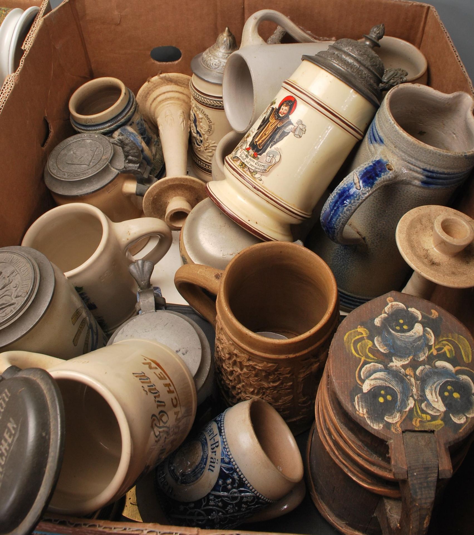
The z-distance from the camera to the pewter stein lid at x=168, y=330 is 0.488 metres.
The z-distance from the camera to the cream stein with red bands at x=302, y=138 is 0.474 metres.
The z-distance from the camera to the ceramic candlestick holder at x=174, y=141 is 0.629 metres.
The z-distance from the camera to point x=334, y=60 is 0.471 metres.
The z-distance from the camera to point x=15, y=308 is 0.433 metres.
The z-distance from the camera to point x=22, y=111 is 0.553 metres.
